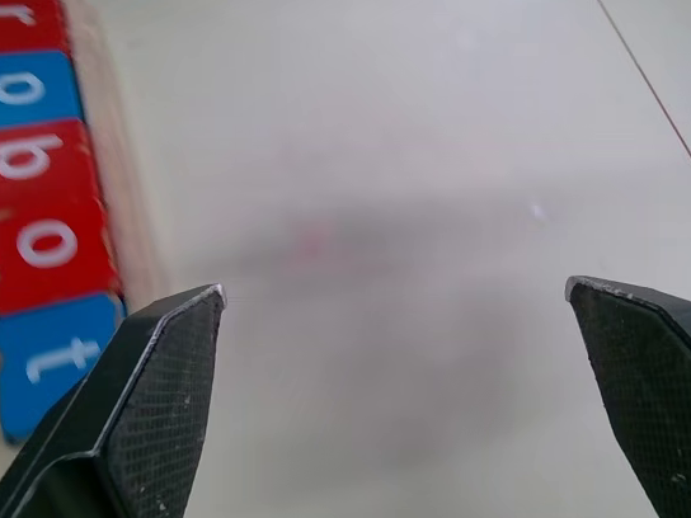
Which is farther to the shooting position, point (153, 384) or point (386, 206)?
point (386, 206)

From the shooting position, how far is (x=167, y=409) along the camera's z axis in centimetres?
7.0

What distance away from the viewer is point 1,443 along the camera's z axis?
0.120 m

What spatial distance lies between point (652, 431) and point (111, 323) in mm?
125

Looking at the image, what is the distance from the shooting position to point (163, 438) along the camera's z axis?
0.225 feet

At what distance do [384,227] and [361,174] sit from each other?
23 millimetres

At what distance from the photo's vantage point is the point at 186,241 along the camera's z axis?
0.158 m

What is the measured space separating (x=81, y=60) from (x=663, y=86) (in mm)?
241

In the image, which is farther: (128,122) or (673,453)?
(128,122)

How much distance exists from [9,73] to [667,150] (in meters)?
0.263

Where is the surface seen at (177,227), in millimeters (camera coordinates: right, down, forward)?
(-54, -10, 160)

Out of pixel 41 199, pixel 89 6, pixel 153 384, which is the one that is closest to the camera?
pixel 153 384

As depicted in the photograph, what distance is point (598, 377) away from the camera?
92 mm

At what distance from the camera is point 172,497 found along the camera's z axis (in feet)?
0.231

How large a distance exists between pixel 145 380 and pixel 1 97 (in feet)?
0.472

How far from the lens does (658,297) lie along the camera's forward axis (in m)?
0.076

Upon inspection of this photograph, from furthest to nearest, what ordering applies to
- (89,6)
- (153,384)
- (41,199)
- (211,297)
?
1. (89,6)
2. (41,199)
3. (211,297)
4. (153,384)

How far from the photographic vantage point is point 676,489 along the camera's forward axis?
69 millimetres

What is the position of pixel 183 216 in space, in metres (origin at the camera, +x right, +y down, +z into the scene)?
(-0.053, -0.014, 0.163)

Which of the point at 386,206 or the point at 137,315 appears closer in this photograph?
the point at 137,315

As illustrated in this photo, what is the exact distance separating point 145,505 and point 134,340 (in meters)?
0.021

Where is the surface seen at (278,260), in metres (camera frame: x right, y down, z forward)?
(-0.021, 0.001, 0.161)

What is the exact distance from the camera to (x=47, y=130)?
157mm
